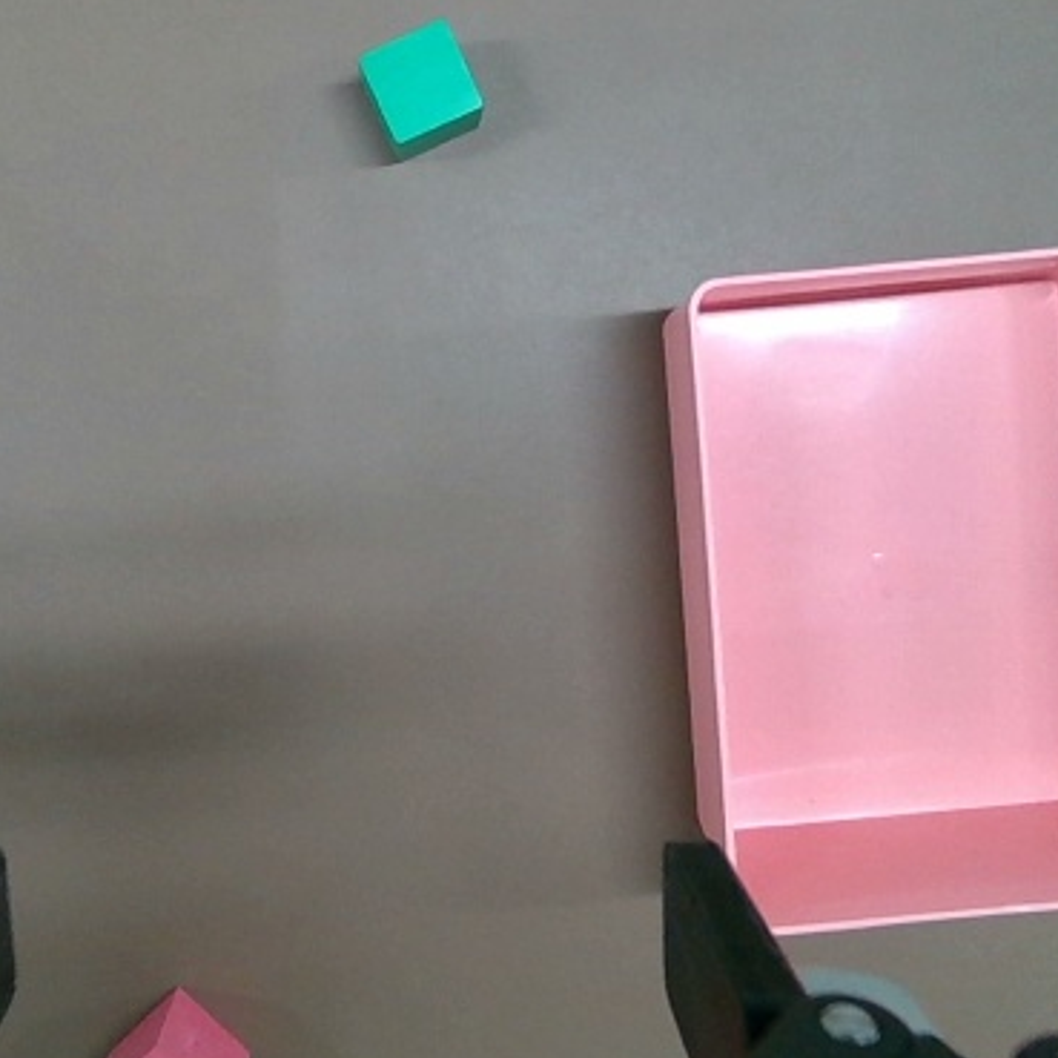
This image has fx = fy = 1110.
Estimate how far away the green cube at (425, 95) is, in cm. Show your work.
Real span ≈ 5.4 cm
Edges: (400, 39), (445, 139)
Apparent span = √((445 - 400)² + (139 - 39)²) = 110 px
Distance from the camera = focal length × real span / apparent span = 1110 × 5.4 / 110 = 54.5 cm
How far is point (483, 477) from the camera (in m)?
0.625
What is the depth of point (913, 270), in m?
0.526
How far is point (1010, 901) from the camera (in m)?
0.547
